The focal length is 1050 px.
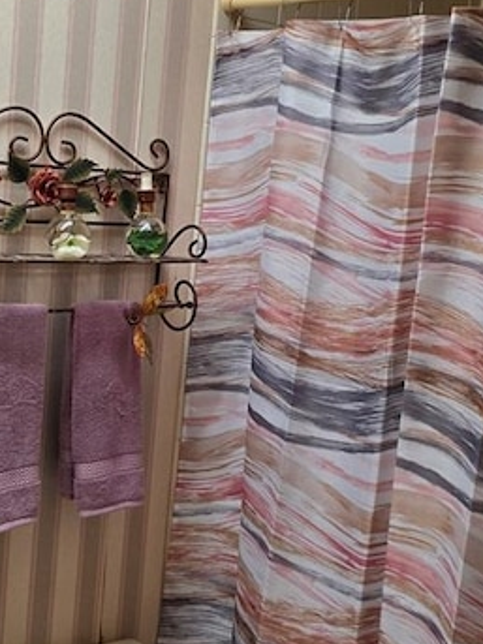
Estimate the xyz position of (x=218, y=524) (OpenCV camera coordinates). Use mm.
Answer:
(-48, 414, 2126)

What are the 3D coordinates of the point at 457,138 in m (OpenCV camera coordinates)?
(0.33, -0.28, 1.67)

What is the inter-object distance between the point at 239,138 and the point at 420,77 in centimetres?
42

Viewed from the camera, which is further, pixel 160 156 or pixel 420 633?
pixel 160 156

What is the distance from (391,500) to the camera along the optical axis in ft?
5.85

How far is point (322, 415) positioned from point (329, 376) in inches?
2.9

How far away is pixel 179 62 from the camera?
2.02 m

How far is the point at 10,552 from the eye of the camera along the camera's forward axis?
1906mm

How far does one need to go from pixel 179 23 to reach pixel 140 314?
22.1 inches

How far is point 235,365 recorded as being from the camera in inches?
82.0

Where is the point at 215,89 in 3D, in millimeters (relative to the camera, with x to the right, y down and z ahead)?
(-55, -456, 2072)

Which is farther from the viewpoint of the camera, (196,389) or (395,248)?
(196,389)

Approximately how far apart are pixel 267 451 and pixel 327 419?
0.18 metres

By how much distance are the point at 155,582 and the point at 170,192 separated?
2.65 ft

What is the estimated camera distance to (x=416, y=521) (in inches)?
67.9

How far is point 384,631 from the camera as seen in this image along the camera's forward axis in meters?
1.78

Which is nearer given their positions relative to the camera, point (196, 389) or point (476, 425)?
point (476, 425)

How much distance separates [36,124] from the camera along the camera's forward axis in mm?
1820

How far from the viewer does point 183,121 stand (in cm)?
205

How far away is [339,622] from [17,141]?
3.35 ft

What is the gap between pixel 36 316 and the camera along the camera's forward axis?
5.80ft
